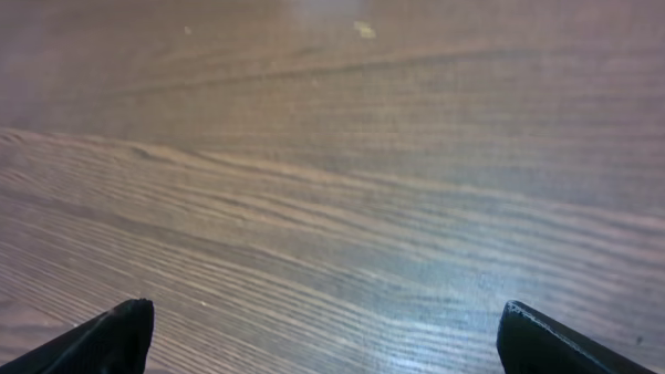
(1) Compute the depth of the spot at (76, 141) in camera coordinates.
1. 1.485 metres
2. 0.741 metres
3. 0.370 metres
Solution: 3. 0.370 metres
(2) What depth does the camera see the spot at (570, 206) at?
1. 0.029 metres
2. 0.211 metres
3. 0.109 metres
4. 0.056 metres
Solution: 2. 0.211 metres
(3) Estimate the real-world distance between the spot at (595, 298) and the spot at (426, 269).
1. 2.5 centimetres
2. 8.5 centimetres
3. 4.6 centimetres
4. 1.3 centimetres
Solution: 2. 8.5 centimetres
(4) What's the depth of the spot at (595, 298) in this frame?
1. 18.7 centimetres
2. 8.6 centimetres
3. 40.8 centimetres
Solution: 1. 18.7 centimetres
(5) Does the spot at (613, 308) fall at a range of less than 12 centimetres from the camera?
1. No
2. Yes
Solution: 1. No
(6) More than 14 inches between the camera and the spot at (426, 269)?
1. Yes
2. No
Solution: 2. No
